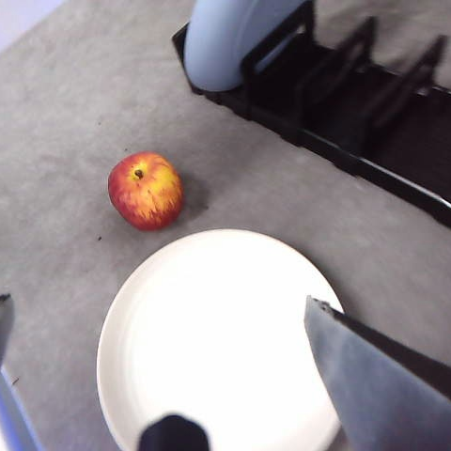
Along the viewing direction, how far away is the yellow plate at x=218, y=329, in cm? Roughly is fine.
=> 36cm
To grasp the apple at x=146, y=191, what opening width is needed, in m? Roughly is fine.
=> 0.08m
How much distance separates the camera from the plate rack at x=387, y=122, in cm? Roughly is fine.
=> 38cm
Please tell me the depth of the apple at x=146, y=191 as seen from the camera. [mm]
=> 389mm
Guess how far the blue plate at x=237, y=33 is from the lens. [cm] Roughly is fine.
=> 37cm
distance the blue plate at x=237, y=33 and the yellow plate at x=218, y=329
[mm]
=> 257mm
